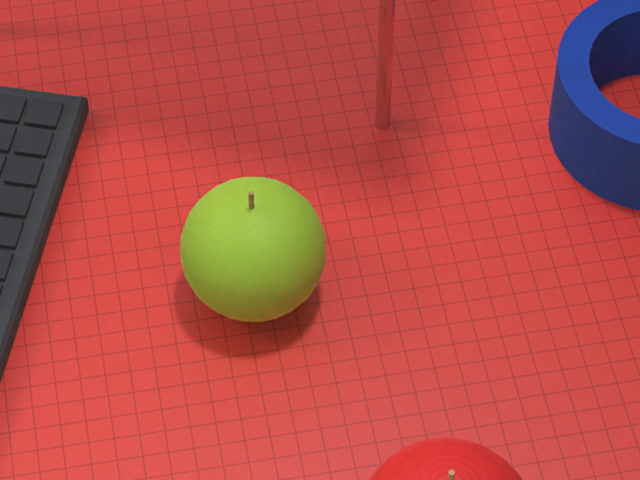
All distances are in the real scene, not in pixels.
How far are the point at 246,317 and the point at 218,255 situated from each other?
0.035 meters

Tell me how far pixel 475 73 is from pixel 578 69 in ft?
0.254

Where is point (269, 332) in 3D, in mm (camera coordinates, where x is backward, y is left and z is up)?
(-922, 24, -43)

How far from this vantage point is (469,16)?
3.432ft

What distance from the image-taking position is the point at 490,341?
91.9 cm

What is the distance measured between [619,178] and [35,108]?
290 mm

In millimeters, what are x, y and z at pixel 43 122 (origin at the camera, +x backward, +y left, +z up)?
(-978, 137, 58)

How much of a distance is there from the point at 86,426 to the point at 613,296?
25.5 cm

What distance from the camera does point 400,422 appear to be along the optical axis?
2.925ft

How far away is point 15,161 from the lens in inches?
37.89

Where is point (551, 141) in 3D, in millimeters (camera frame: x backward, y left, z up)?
(-992, -116, 49)

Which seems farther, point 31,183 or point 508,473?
point 31,183

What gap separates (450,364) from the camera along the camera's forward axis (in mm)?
911

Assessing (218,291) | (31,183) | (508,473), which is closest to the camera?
(508,473)

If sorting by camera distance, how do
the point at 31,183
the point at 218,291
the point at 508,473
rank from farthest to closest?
the point at 31,183
the point at 218,291
the point at 508,473

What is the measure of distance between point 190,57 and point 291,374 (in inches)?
8.07

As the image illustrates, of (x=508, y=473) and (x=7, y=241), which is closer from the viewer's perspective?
(x=508, y=473)

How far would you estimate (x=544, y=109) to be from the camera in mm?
1006

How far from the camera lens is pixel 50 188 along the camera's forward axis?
956 millimetres

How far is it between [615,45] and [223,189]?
228 millimetres

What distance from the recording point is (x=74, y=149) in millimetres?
982

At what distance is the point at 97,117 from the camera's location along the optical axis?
100.2 centimetres

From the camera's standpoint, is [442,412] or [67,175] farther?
[67,175]
